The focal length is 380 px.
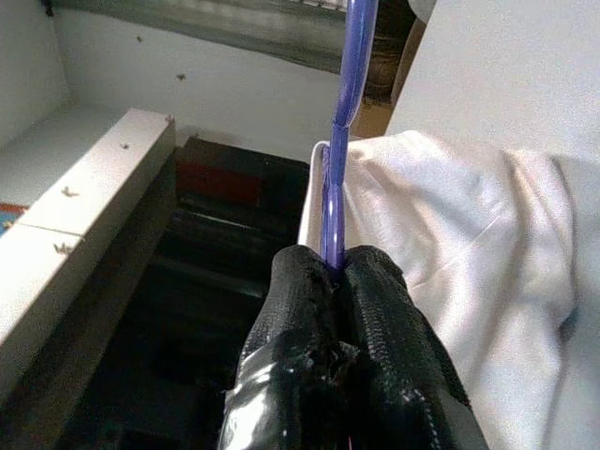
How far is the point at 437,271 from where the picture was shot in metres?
0.21

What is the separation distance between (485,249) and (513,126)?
0.414ft

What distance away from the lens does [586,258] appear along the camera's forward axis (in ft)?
0.61

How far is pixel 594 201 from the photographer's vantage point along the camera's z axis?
0.618 feet

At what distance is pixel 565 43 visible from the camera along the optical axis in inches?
9.39

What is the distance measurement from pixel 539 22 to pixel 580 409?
0.26 meters

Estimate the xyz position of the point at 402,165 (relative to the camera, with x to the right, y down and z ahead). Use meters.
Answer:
(0.061, -0.034, 0.220)

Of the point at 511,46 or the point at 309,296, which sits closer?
the point at 309,296

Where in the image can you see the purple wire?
(348, 76)

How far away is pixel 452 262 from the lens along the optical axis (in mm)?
210

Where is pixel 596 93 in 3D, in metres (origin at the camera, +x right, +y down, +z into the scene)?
(0.161, -0.071, 0.205)

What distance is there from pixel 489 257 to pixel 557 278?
0.107 feet

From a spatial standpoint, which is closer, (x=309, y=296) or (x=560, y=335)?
(x=309, y=296)

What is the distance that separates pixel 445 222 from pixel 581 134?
87 mm

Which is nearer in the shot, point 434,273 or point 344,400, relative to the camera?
point 344,400

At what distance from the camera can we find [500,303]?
0.20 m

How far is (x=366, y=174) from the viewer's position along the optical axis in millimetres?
218

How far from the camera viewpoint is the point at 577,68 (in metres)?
0.22
